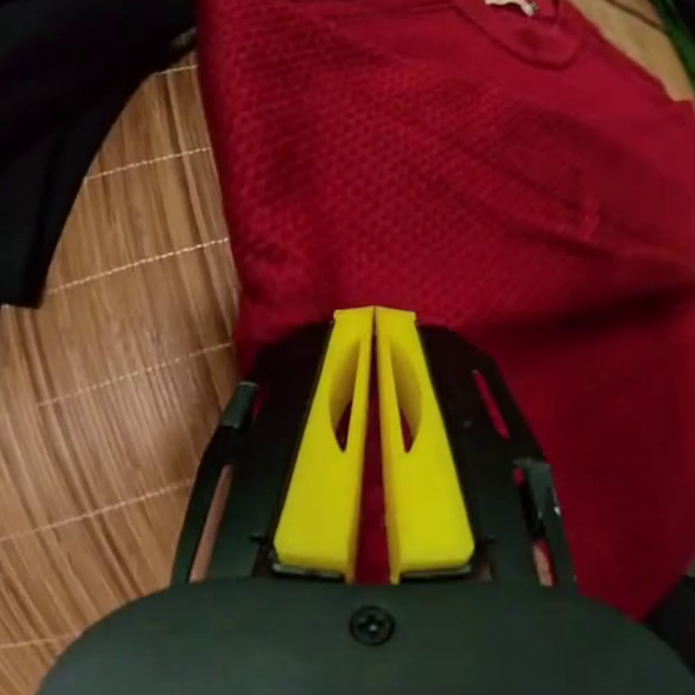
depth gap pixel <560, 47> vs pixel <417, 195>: 6 cm
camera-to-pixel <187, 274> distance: 18 cm
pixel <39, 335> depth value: 16 cm
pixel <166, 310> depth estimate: 18 cm
